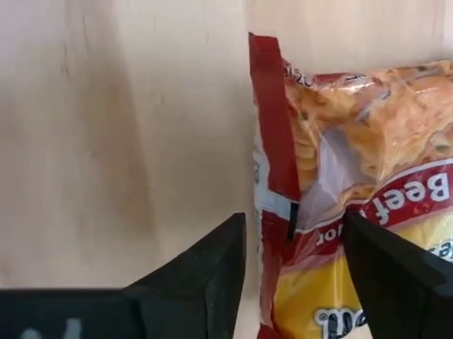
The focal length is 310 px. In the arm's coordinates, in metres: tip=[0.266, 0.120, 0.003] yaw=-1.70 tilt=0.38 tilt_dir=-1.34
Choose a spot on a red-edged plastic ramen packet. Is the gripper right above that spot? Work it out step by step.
Red-edged plastic ramen packet: pixel (394, 142)
Where the gripper would land: (298, 222)
Offset right in the picture: about 0.023 m
Offset up in the picture: about 0.029 m
Picture right, in the arm's axes = (cos(yaw), sin(yaw)) = (cos(-1.70), sin(-1.70)) = (-0.129, -0.992)
Picture up, in the arm's axes = (-sin(yaw), cos(yaw)) = (0.992, -0.129)
Move = offset right * picture right + offset up * picture up = 0.023 * (-0.129, -0.992) + 0.029 * (0.992, -0.129) = (0.026, -0.027) m
New position = tip + move = (0.266, 0.120) + (0.026, -0.027) = (0.292, 0.093) m
Length of the move = sqrt(0.026^2 + (-0.027)^2) = 0.037 m
Lined up (within 0.02 m)? 0.037 >= 0.02, so no
